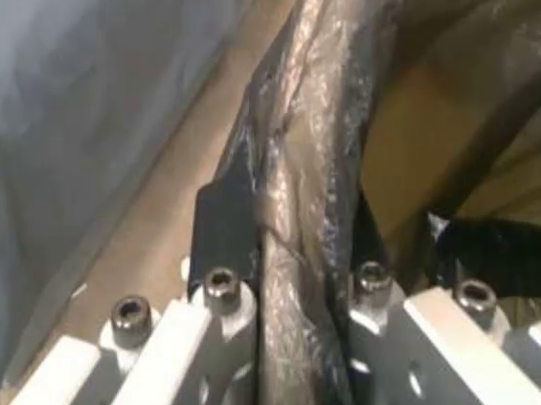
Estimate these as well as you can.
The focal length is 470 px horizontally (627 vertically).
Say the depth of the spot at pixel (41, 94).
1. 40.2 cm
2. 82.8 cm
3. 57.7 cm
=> 1
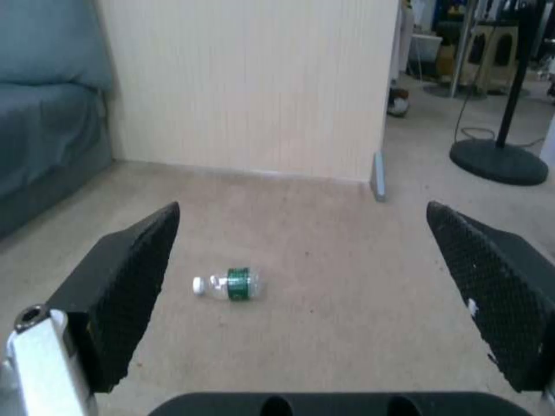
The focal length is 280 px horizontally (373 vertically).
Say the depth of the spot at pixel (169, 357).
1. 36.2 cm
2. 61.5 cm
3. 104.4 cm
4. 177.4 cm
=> 2
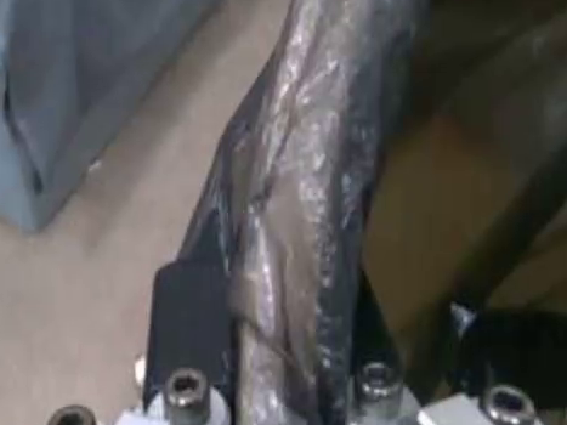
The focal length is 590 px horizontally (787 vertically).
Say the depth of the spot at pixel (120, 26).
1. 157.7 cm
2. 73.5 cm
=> 2
